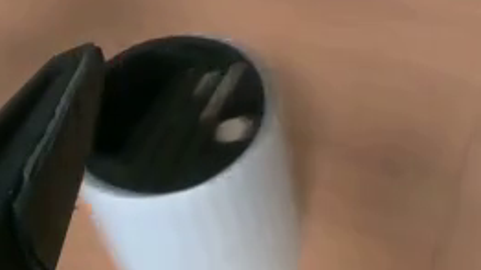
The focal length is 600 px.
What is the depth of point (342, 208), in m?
0.590
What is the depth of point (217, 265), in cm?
43.4
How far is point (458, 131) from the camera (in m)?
0.649
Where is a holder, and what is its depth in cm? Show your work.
Location: (199, 225)
Edges: (87, 203), (289, 166)
Size in pixels = sqrt((289 - 87)**2 + (203 - 166)**2) = 205 px
Physical size ~ 14.3 cm
Depth = focal length * physical size / size in pixels = 600 * 14.3 / 205 = 41.9 cm
